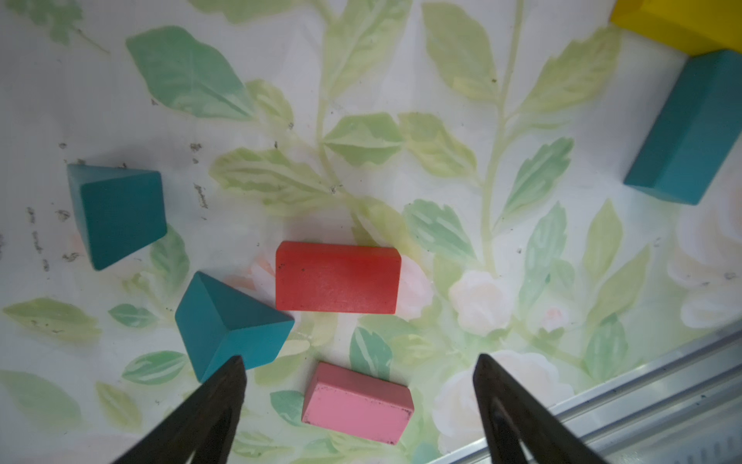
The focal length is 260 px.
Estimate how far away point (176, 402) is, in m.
0.153
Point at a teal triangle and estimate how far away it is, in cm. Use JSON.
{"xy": [231, 325], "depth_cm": 11.9}
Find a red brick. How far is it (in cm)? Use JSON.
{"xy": [337, 277], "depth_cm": 12.7}
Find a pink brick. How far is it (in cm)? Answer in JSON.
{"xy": [357, 403], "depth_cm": 14.6}
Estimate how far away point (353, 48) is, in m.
0.115
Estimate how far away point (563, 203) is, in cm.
14.2
